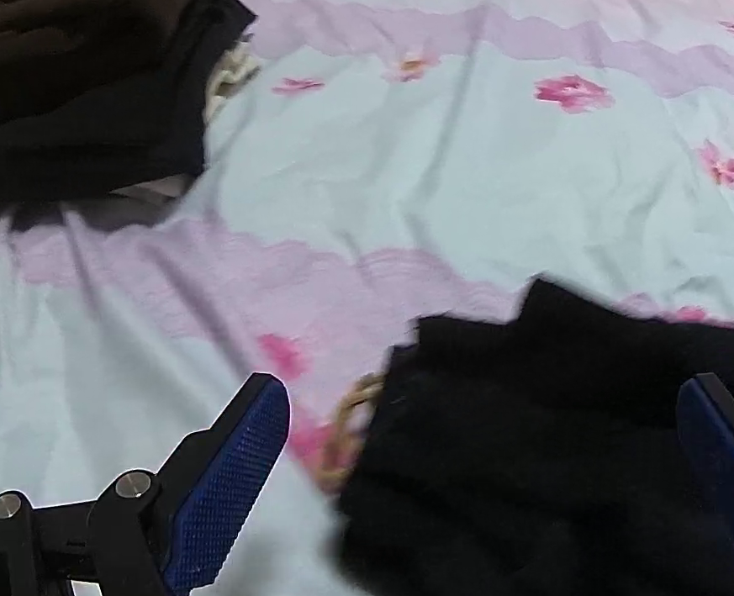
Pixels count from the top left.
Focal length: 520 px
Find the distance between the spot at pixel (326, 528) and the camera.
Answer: That's 190 mm.
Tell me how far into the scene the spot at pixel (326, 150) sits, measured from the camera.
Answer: Looks like 376 mm.
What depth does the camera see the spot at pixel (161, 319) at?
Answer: That's 271 mm.
